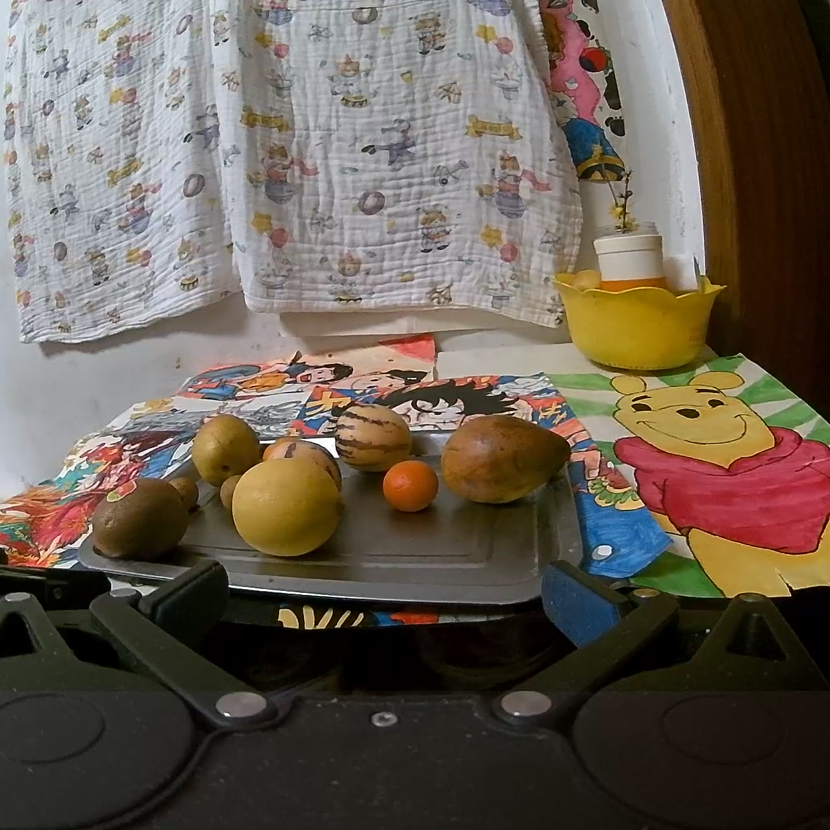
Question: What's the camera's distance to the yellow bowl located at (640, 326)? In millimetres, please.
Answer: 444 millimetres

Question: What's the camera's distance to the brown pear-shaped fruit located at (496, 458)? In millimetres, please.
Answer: 266 millimetres

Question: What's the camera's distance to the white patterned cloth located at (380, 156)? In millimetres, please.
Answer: 559 millimetres

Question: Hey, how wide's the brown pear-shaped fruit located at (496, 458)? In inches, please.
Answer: 2.0 inches

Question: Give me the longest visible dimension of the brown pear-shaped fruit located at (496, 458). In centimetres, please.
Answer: 7.4 centimetres

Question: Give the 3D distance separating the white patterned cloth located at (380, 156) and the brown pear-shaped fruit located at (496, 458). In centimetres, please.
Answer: 49.2 centimetres

